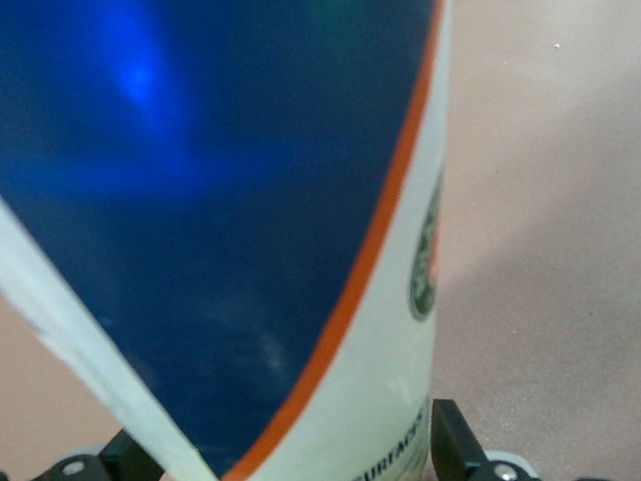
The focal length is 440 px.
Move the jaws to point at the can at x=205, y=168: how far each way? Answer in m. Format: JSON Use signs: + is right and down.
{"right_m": -0.003, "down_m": -0.082}
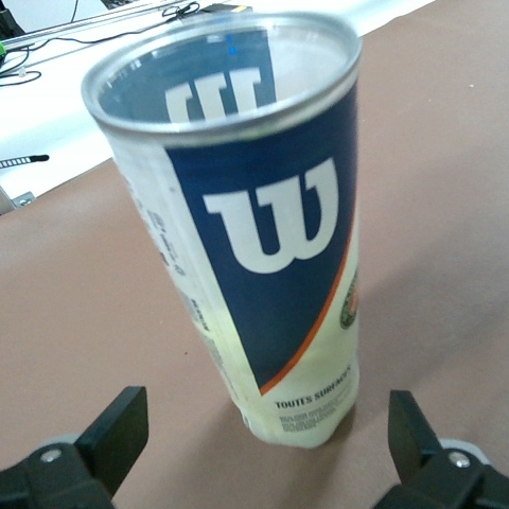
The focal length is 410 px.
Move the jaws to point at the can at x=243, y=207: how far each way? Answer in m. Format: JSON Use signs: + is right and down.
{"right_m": -0.002, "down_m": -0.080}
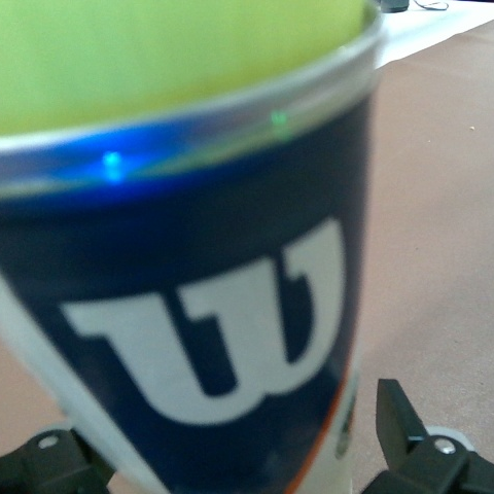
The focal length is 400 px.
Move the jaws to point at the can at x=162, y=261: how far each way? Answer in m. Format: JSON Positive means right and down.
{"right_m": -0.027, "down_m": -0.063}
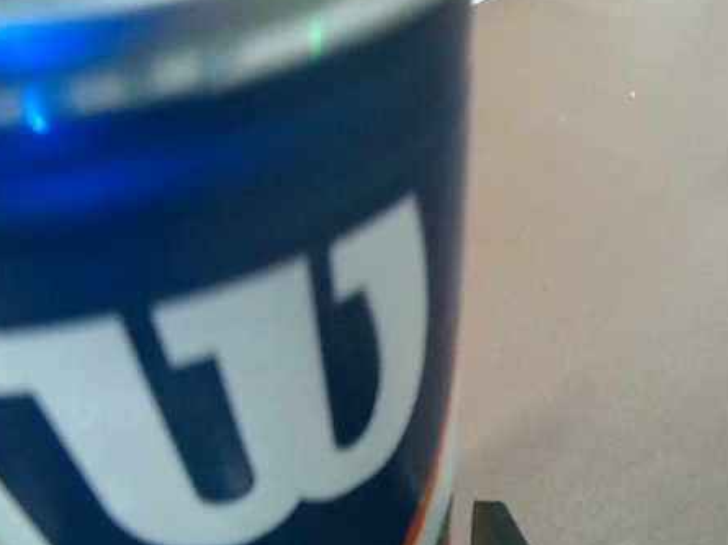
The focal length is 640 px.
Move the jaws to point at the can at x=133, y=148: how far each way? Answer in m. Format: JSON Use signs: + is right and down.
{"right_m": -0.031, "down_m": -0.096}
